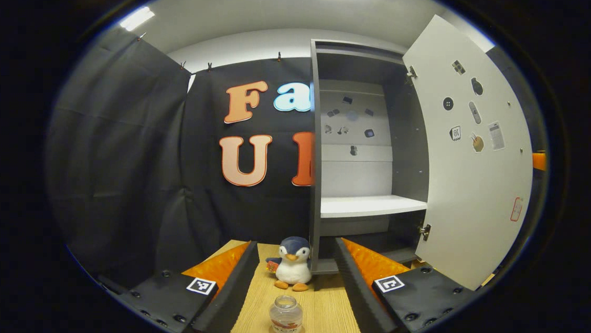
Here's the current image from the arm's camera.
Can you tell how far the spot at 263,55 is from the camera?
around 960 millimetres

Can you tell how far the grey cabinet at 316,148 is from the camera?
around 402 millimetres

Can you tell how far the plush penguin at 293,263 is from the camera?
around 458 millimetres

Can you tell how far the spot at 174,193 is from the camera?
around 786 millimetres

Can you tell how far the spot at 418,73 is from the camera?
around 365 millimetres

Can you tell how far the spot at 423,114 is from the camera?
around 403 millimetres

